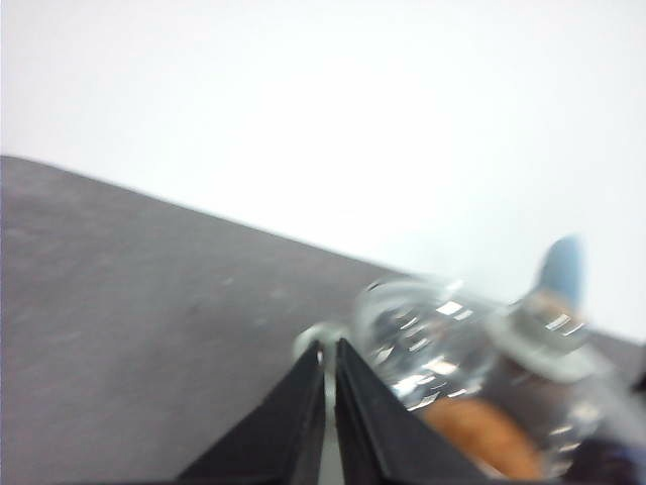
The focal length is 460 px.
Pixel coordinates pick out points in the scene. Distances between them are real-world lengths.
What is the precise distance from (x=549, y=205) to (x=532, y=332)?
57.8cm

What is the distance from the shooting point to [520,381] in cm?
31.4

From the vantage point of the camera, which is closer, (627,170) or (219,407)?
(219,407)

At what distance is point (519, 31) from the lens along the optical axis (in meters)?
0.67

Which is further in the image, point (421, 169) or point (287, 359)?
point (421, 169)

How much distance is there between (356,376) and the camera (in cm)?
10.3

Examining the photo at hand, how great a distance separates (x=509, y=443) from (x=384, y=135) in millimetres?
512

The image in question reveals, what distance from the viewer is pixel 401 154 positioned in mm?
739

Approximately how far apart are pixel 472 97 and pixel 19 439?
68.1 cm

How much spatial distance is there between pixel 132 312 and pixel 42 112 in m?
0.40

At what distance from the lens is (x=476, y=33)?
0.67 metres

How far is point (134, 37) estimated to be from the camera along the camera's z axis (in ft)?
2.08

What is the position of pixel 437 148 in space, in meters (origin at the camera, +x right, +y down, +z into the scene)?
(0.164, -0.151, 0.740)

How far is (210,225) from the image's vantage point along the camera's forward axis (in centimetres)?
71.5

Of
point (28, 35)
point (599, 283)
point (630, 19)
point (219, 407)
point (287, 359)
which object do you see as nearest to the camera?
point (219, 407)

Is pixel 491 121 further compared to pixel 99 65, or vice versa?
pixel 491 121

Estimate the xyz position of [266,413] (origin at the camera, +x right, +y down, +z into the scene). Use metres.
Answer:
(-0.013, 0.033, 0.089)

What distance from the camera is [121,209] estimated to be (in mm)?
652

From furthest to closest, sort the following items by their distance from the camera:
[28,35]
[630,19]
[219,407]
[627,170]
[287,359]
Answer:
[627,170] → [630,19] → [28,35] → [287,359] → [219,407]

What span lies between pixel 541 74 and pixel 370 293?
1.754 ft

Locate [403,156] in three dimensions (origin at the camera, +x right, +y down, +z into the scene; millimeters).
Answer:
(109, -139, 741)

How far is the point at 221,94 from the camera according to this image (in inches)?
26.61

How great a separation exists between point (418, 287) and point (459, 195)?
1.368 ft
